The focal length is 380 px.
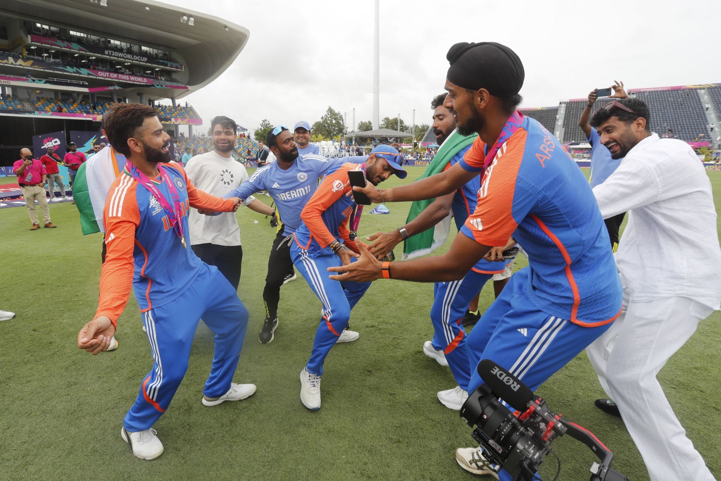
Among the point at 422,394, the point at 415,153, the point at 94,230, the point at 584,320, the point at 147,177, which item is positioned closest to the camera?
the point at 584,320

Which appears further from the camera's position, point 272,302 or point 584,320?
point 272,302

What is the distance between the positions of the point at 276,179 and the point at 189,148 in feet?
120

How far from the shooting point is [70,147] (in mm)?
13539

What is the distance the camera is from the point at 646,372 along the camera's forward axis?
6.82 feet

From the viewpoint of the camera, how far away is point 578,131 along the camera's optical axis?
50562mm

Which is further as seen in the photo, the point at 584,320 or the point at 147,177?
the point at 147,177

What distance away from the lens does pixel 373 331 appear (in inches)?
175

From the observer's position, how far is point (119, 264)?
2.19 m

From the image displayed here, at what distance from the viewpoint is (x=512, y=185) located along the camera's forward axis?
162 cm

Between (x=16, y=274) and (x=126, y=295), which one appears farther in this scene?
(x=16, y=274)

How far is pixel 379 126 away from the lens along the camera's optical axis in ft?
145

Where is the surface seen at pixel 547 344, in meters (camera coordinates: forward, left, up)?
(1.84, -0.92, -0.51)

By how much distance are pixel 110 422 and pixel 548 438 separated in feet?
10.3

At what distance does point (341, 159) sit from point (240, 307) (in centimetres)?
230

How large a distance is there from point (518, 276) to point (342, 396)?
1.87 m

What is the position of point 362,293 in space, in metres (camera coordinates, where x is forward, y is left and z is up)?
(3.85, -0.03, -0.55)

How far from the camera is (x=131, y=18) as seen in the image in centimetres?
3350

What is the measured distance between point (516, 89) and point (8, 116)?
43.0 meters

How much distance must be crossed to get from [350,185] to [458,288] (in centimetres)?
124

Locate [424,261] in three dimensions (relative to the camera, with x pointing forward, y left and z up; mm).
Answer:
(1918, -325, -107)

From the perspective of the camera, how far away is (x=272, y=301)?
4.23m

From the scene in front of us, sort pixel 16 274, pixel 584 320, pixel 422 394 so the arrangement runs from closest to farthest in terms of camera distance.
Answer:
pixel 584 320 < pixel 422 394 < pixel 16 274
